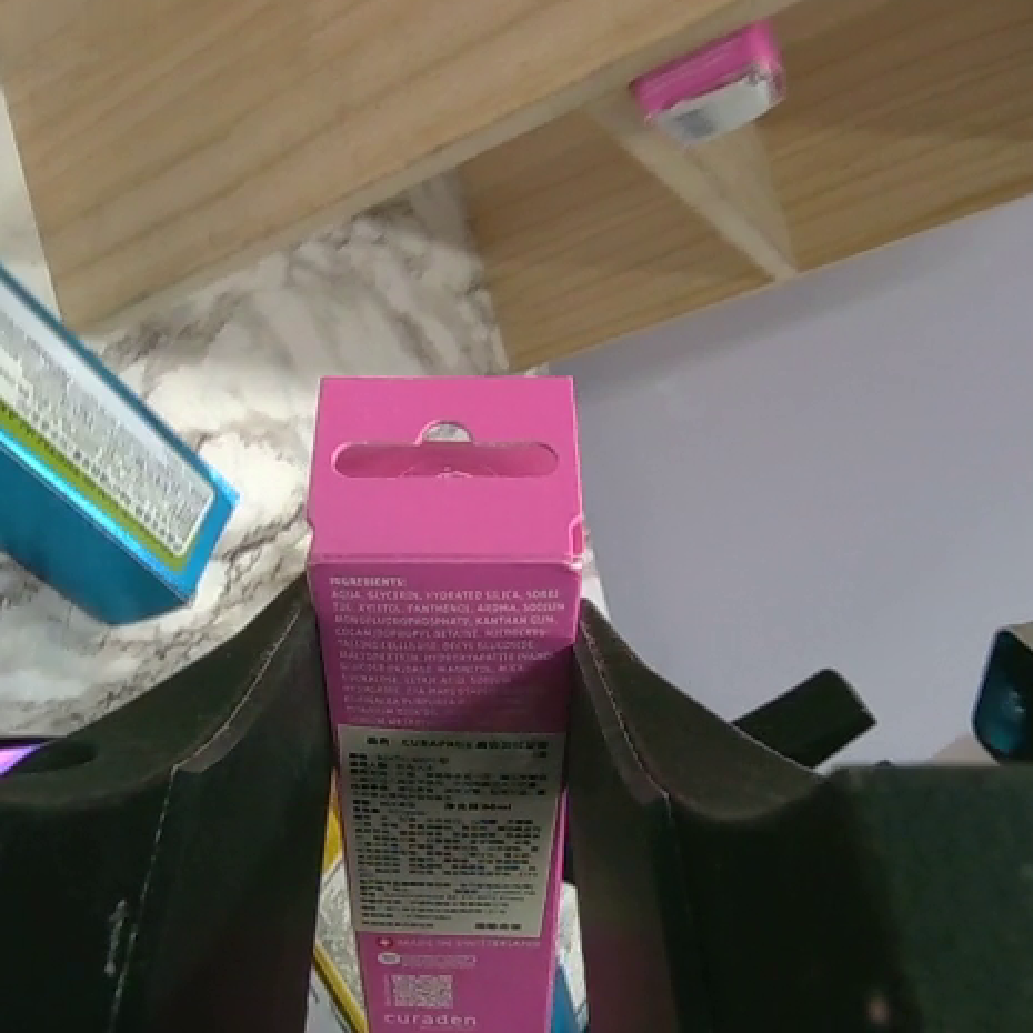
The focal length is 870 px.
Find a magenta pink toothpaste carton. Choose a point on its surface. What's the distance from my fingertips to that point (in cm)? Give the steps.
Where the fingertips would meet: pixel (461, 620), depth ≈ 14.9 cm
Magenta pink toothpaste carton: pixel (711, 89), depth ≈ 22.6 cm
Ahead = object depth - fingertip depth = 22.6 - 14.9 = 7.7 cm
Right of the fingertips ≈ 6.2 cm
Down from the fingertips ≈ -12.9 cm
Straight-line distance = sqrt(ahead^2 + right^2 + down^2) = sqrt(7.7^2 + 6.2^2 + (-12.9)^2) = 16.3 cm
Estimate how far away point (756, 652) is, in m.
0.713
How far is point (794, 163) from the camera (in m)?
0.558
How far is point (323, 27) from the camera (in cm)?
25.4
